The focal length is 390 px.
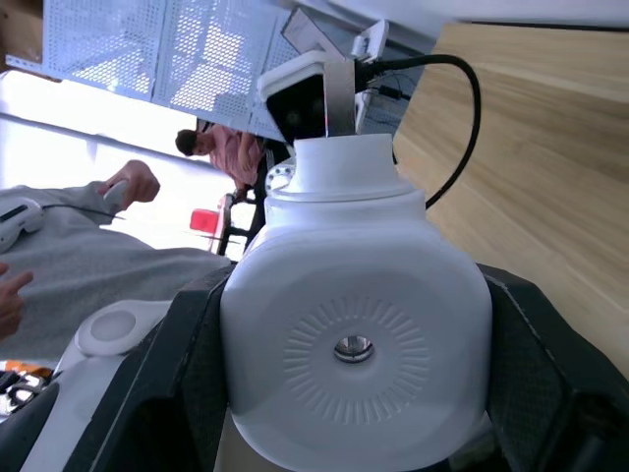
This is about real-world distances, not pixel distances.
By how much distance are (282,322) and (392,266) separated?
24 mm

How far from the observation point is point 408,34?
945 mm

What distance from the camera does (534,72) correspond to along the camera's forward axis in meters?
0.434

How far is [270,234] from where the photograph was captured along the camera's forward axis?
0.080 meters

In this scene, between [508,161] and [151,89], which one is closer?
[508,161]

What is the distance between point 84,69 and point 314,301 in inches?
66.64

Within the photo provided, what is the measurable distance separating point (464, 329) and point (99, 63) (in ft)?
5.546

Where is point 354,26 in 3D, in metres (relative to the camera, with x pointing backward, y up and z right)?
(-1.175, 0.654, 0.120)

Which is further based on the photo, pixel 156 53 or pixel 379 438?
pixel 156 53

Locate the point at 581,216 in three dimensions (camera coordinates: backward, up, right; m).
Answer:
(-0.347, 0.019, 0.244)

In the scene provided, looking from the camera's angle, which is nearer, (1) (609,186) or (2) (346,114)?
(2) (346,114)

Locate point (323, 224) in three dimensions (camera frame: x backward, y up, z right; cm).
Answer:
(-7.9, 0.3, 0.2)

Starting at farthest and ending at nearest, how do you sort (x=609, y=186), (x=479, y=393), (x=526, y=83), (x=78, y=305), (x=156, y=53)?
(x=156, y=53), (x=78, y=305), (x=526, y=83), (x=609, y=186), (x=479, y=393)

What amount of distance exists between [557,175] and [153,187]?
2.937 feet

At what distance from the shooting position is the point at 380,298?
0.247 ft

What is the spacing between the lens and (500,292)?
0.077 meters

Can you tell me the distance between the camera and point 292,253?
0.241 ft

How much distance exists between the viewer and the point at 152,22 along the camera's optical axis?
1.360 metres

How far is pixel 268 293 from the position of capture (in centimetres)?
7.4

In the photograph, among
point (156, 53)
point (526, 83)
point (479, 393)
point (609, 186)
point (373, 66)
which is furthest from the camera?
point (156, 53)

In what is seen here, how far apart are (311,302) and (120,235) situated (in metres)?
0.906

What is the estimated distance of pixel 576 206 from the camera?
0.353 meters

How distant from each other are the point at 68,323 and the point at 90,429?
2.807 ft
